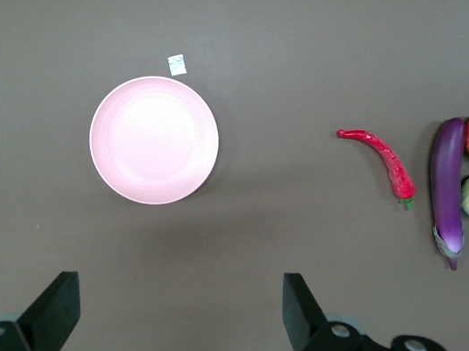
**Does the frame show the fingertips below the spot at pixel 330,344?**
no

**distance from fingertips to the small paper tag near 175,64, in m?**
0.427 m

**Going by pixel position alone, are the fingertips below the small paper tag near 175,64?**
yes

